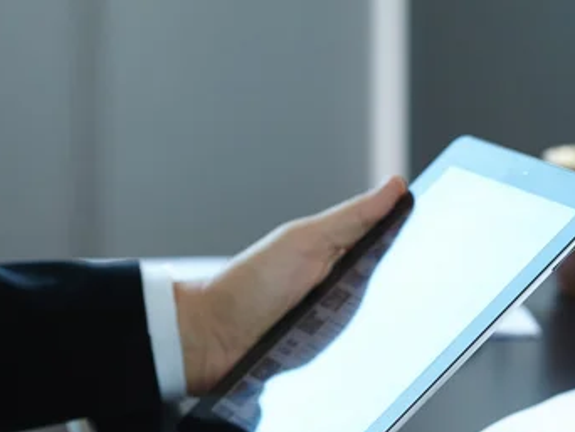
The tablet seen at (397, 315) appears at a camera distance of 114.3 cm.
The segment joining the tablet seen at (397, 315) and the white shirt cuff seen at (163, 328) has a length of 15.5 cm.
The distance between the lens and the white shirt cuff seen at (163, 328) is 121.9 cm.
